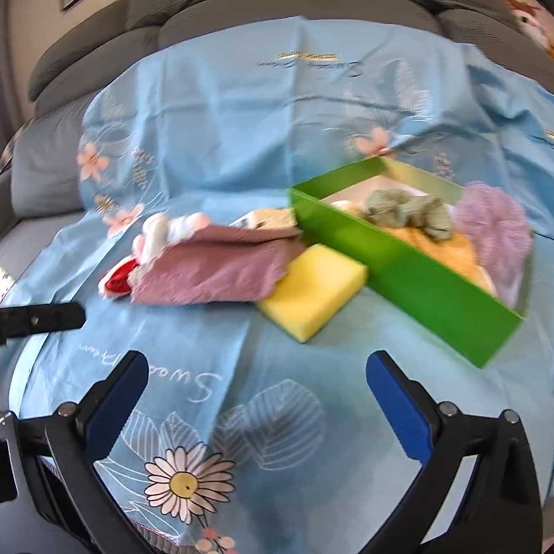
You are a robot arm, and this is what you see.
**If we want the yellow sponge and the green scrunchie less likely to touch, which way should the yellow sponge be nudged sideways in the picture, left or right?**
left

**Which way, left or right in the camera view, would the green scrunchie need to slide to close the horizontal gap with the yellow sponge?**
left

